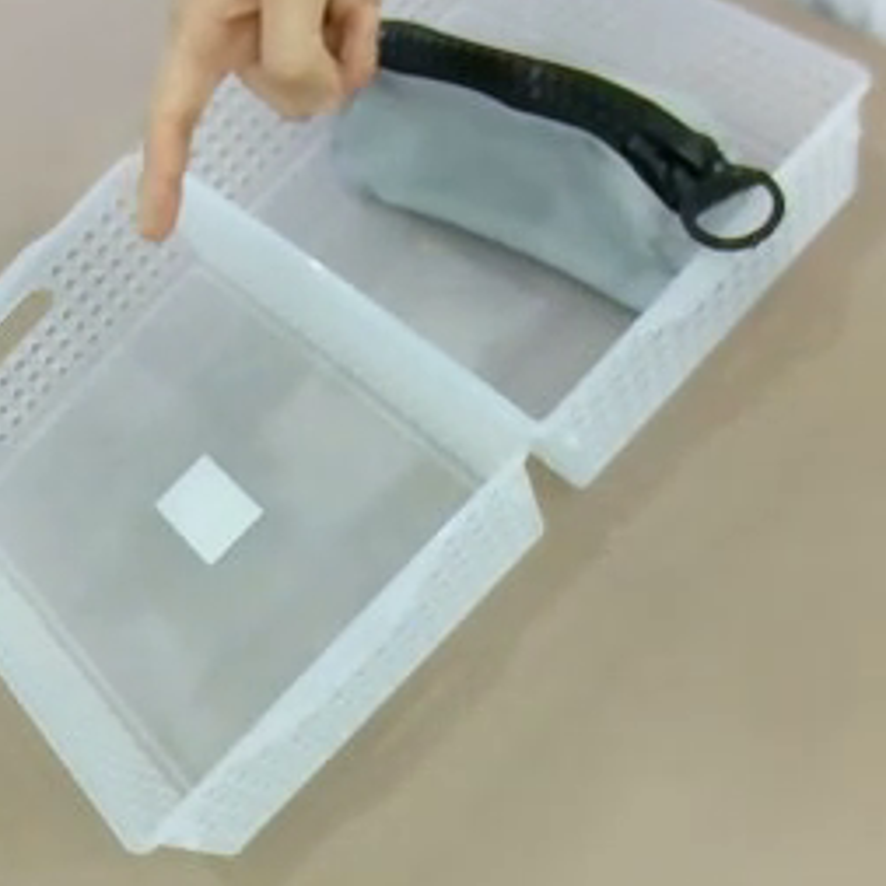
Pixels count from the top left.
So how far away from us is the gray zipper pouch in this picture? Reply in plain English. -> Roughly 51.7 centimetres from the viewpoint.
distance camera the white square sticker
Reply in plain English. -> It's about 60.0 centimetres away.
